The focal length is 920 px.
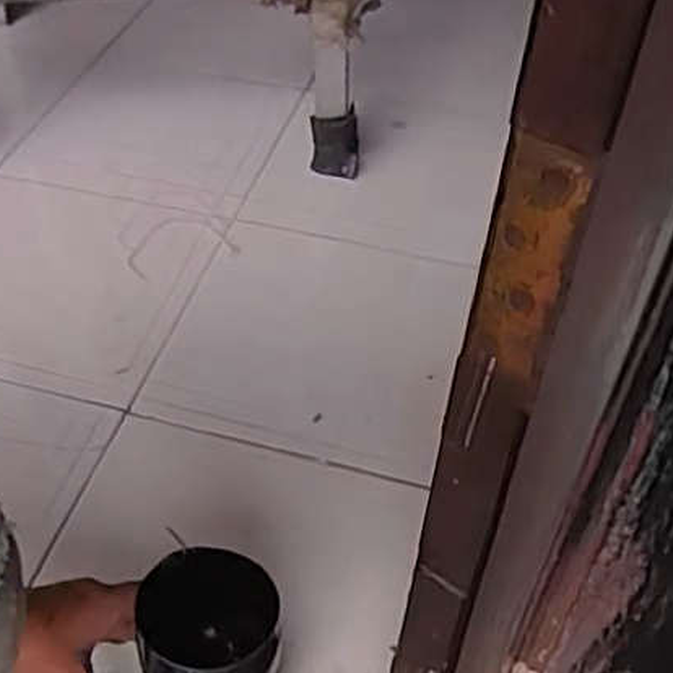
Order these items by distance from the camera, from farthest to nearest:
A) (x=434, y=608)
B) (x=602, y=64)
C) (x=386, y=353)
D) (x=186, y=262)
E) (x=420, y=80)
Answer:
1. (x=420, y=80)
2. (x=186, y=262)
3. (x=386, y=353)
4. (x=434, y=608)
5. (x=602, y=64)

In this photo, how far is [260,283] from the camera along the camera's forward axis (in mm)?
933

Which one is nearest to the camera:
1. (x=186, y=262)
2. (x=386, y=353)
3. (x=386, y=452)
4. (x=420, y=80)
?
(x=386, y=452)

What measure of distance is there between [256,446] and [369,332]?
0.577 ft

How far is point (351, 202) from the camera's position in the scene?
1.020 metres

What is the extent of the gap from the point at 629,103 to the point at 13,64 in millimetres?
1276

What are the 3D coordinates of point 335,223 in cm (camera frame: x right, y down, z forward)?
(-0.3, -11.8, 98.8)

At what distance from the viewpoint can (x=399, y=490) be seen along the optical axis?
74.6 centimetres

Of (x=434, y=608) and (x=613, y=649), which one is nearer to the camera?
(x=613, y=649)

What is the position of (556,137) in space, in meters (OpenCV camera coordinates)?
(0.065, -0.059, 0.293)

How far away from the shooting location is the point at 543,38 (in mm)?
280

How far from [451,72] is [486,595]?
114.4 cm

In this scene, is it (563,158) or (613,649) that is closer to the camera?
(613,649)

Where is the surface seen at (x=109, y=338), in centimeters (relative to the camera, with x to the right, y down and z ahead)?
(-21.5, 0.2, 85.9)

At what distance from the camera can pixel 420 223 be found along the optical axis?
1005mm

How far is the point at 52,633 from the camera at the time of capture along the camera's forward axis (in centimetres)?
51.5

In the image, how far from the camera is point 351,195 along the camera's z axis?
103.3 centimetres

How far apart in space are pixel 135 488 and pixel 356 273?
1.090ft

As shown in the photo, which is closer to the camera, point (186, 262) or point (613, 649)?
point (613, 649)

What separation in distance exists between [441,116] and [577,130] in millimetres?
924

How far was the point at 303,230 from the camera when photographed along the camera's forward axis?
0.986m

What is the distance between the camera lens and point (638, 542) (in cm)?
18.3

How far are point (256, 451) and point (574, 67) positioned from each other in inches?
21.34
